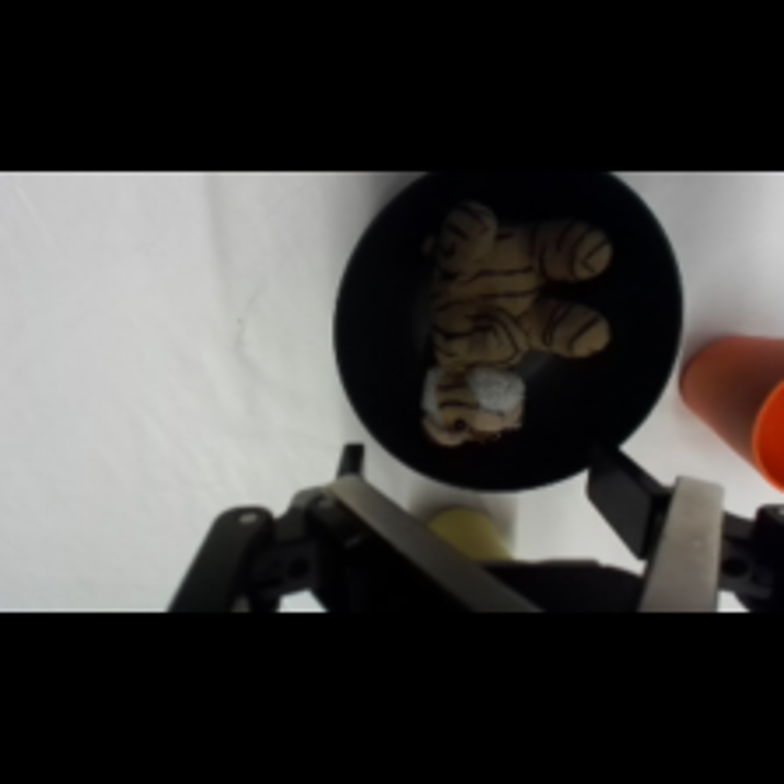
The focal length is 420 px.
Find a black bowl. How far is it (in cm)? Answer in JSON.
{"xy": [369, 351], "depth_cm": 24.8}
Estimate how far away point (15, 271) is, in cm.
27.8
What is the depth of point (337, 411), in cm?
29.7
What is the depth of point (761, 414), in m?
0.21
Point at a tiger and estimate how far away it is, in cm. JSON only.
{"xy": [498, 323], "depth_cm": 23.4}
